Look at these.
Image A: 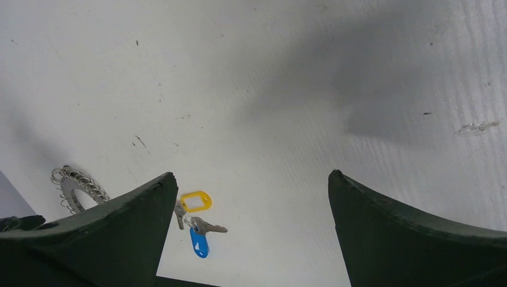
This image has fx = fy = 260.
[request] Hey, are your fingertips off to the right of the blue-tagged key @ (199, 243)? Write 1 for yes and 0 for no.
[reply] 1
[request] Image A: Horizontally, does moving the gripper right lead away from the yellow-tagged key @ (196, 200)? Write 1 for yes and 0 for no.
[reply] 1
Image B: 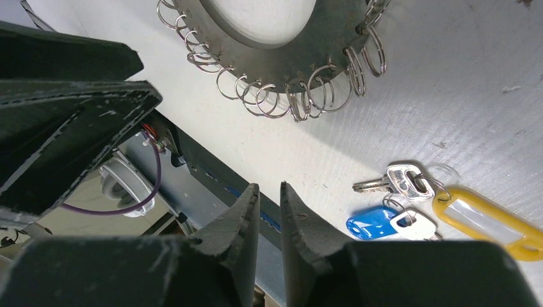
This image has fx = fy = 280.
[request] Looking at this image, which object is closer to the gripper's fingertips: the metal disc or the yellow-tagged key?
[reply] metal disc
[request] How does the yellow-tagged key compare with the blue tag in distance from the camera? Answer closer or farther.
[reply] closer
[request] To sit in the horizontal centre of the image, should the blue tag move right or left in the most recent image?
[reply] left
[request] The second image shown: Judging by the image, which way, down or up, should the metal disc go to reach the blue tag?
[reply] down
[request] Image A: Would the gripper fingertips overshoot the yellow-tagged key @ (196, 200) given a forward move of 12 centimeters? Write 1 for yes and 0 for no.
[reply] 1
